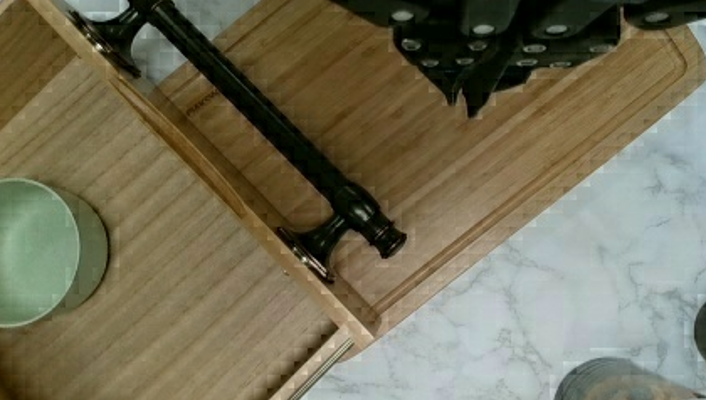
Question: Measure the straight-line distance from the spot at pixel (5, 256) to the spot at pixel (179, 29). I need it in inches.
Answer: About 9.9 in.

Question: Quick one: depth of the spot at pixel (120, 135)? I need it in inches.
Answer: About 18.1 in.

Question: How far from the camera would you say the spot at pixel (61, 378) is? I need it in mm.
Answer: The camera is 449 mm from the spot at pixel (61, 378).

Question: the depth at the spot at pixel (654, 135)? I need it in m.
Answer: Roughly 0.438 m.

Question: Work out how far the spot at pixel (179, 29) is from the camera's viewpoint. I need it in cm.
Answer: Maybe 38.7 cm.

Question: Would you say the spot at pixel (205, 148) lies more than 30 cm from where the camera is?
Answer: yes

